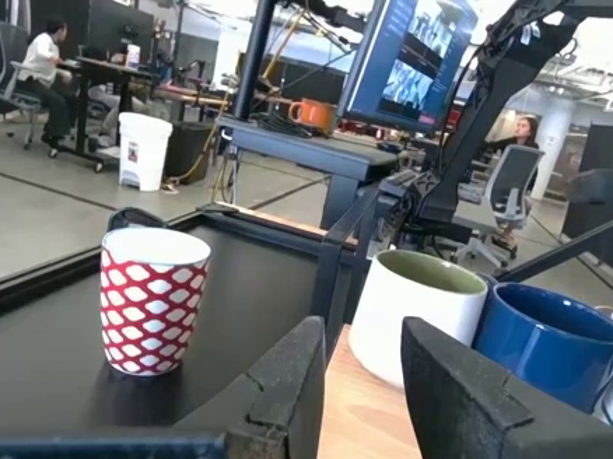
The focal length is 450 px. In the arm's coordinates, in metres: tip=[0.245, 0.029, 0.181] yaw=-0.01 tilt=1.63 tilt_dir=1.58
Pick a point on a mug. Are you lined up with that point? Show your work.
Mug: pixel (547, 336)
Spot straight below the gripper: below the image
Gap right in the image ~ 0.170 m
Gap up in the image ~ 0.197 m
Image right, in the arm's axes = (cos(yaw), sin(yaw)) = (cos(-0.01), sin(-0.01)) = (1.000, -0.010)
Image up, in the arm's axes = (-sin(yaw), cos(yaw)) = (0.010, 1.000)
Move = gap right * image right + gap up * image up = 0.170 * (1.000, -0.010) + 0.197 * (0.010, 1.000) = (0.172, 0.195) m
New position = tip + move = (0.245, 0.029) + (0.172, 0.195) = (0.417, 0.224) m
Length of the move = sqrt(0.172**2 + 0.195**2) = 0.260 m
Lined up (within 0.02 m)? 0.260 >= 0.02, so no
